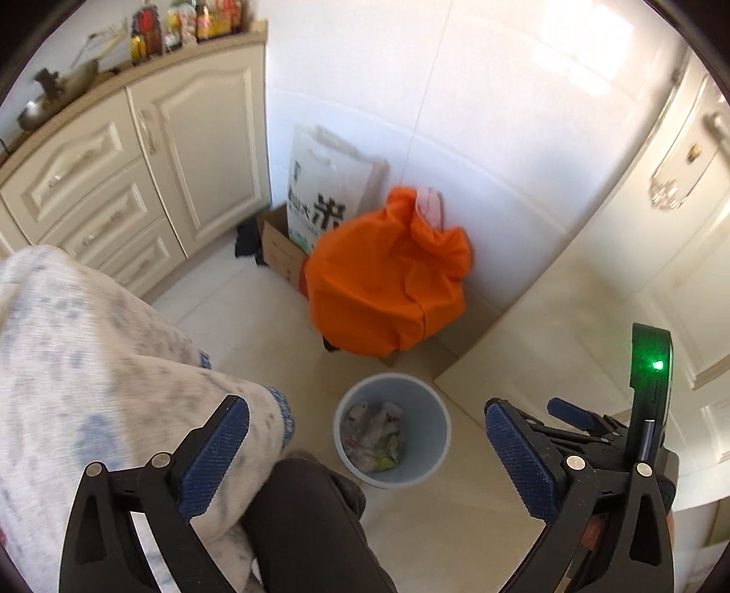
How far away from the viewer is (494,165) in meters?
0.467

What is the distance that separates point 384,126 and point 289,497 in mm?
687

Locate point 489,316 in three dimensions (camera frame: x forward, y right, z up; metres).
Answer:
(0.714, 0.331, -0.050)

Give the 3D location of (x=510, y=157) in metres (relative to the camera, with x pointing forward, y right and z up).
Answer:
(0.433, 0.264, 0.260)

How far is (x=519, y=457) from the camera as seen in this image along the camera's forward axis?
0.248 feet

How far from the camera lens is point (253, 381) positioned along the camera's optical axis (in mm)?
793

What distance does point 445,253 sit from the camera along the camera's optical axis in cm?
58.8

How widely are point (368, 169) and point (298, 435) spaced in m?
0.707

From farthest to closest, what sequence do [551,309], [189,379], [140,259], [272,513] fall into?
1. [140,259]
2. [551,309]
3. [272,513]
4. [189,379]

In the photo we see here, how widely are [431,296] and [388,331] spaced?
4.56 inches

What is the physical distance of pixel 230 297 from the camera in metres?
0.932

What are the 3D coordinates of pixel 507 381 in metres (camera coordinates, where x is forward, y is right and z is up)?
(0.602, 0.340, -0.198)

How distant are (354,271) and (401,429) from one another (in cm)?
44.7

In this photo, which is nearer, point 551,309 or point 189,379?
point 189,379

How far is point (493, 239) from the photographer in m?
0.573

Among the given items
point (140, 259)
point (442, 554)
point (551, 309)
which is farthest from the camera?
point (140, 259)

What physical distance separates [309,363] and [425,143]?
0.683m

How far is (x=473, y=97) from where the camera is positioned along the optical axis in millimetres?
401

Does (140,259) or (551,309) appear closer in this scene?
(551,309)

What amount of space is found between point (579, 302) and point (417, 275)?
13.57 inches

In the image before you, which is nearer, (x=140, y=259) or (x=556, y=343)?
(x=556, y=343)

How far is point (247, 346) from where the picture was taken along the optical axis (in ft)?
2.790

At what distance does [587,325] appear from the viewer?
372mm
